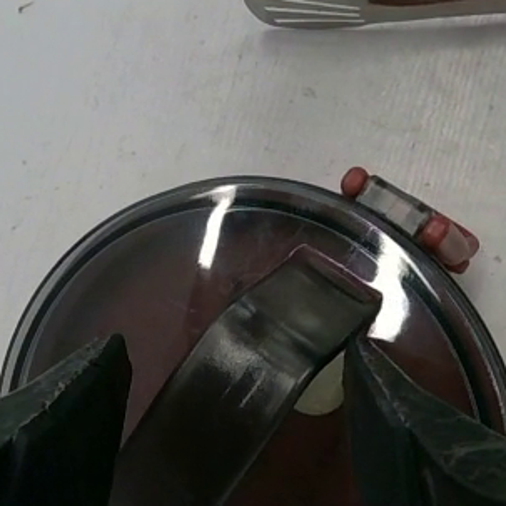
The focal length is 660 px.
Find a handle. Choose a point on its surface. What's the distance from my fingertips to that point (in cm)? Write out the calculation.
Where the fingertips would meet: pixel (234, 355), depth ≈ 14.9 cm
Handle: pixel (224, 401), depth ≈ 13.5 cm
Ahead = object depth - fingertip depth = 13.5 - 14.9 = -1.4 cm
Right of the fingertips ≈ -0.2 cm
Down from the fingertips ≈ 0.8 cm
Straight-line distance = √(ahead² + right² + down²) = √((-1.4)² + (-0.2)² + 0.8²) = 1.6 cm
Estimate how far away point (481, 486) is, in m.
0.067
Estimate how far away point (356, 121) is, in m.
0.310
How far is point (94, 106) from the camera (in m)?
0.353
